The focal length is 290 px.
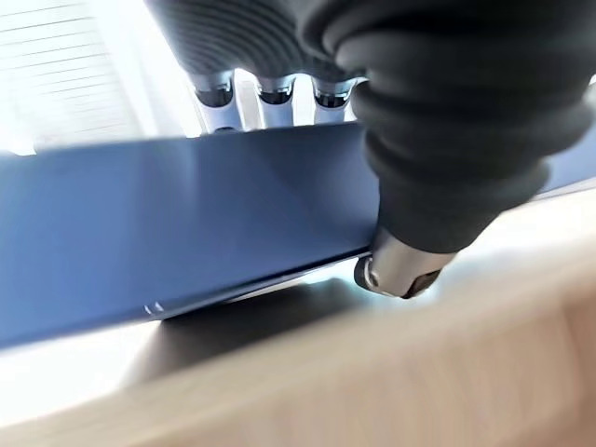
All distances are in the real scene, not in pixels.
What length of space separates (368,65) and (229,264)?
6.4cm

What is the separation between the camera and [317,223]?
0.097 meters

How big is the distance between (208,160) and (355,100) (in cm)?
5.1

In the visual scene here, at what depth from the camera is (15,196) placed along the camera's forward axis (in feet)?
0.255

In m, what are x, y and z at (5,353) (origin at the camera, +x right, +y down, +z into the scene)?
(-0.087, 0.034, 0.083)

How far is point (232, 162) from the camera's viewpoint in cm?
9.6

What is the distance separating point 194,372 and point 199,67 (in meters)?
0.098

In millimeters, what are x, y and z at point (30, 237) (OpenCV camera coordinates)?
(-74, 0, 79)

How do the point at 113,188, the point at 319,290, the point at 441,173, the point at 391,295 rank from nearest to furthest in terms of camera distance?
the point at 441,173 → the point at 113,188 → the point at 391,295 → the point at 319,290

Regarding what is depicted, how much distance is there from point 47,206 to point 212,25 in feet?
0.213

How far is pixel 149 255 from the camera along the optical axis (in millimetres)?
84

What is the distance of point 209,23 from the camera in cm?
7.0

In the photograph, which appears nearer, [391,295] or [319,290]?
[391,295]

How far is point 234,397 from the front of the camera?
9.6 centimetres

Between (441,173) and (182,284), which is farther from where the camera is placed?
(182,284)

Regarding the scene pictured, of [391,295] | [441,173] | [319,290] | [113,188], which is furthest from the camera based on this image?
[319,290]

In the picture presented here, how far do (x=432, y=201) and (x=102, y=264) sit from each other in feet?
0.287

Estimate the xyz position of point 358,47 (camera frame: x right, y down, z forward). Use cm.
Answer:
(1.0, -3.5, 5.4)

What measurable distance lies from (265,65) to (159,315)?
0.082m

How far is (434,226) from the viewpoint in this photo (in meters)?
0.072

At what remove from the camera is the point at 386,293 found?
0.107 metres

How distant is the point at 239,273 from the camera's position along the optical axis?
0.090 metres

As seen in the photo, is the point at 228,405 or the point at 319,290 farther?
the point at 319,290
